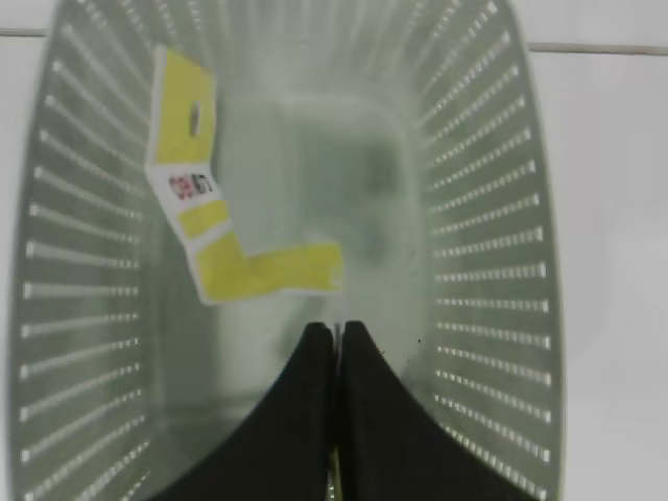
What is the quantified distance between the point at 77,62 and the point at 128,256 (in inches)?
3.10

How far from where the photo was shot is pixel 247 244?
234 mm

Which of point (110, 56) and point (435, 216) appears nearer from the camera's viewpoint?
point (110, 56)

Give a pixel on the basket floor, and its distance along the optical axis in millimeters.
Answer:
[480,209], 195 millimeters

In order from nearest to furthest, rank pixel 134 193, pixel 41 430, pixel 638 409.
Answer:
pixel 41 430 → pixel 134 193 → pixel 638 409

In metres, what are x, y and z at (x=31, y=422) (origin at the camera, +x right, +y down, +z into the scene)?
(-0.086, 0.054, 0.147)

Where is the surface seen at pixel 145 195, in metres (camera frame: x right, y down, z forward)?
(-0.082, -0.015, 0.223)

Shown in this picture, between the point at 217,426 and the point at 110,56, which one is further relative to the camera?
the point at 217,426

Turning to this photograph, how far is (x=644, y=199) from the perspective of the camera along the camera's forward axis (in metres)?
0.260

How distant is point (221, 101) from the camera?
239mm

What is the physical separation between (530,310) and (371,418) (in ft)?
0.333

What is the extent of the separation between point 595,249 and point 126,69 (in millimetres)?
226

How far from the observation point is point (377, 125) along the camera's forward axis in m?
0.246

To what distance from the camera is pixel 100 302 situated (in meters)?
0.190

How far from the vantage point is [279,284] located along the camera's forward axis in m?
0.233

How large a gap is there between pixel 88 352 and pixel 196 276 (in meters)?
0.060

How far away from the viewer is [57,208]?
0.165m

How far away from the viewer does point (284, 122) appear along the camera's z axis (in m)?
0.243
